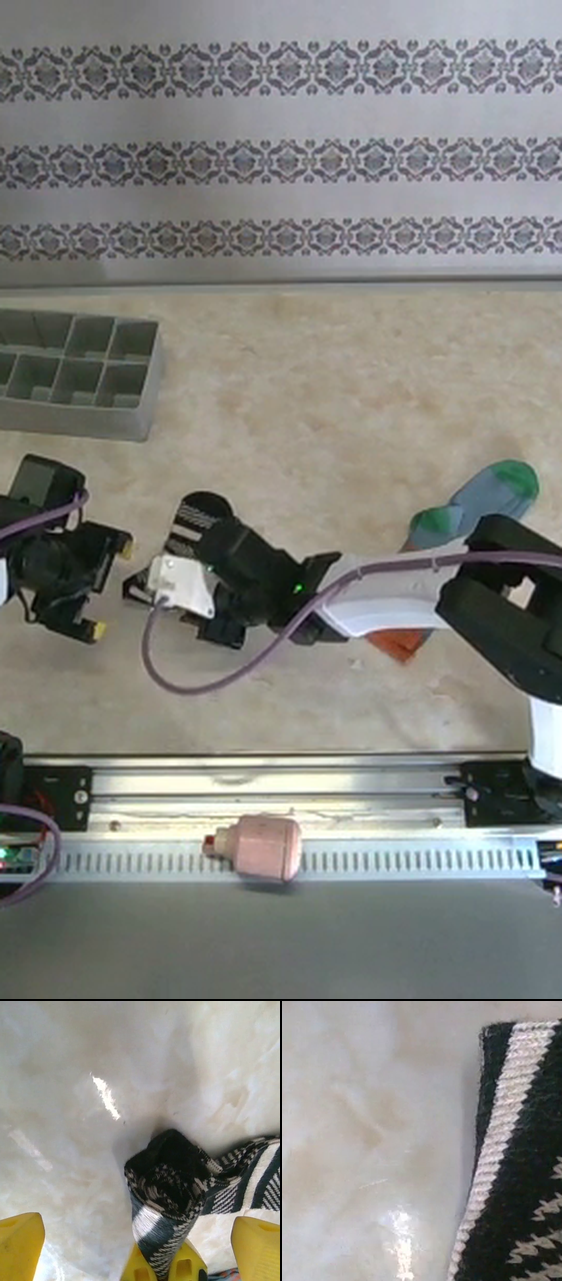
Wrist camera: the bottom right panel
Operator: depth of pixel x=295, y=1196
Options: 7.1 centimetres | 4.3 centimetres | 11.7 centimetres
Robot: 11.7 centimetres
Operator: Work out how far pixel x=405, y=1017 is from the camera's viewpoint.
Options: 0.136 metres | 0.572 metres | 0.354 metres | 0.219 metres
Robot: 0.136 metres
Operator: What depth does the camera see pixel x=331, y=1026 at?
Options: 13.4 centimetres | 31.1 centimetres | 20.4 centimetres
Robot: 13.4 centimetres
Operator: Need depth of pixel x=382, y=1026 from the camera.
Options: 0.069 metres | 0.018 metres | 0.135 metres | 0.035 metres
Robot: 0.135 metres
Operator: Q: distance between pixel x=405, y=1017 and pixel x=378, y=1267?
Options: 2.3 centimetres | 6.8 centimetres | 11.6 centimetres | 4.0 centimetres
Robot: 6.8 centimetres
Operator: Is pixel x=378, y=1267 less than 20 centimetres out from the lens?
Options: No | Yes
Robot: Yes
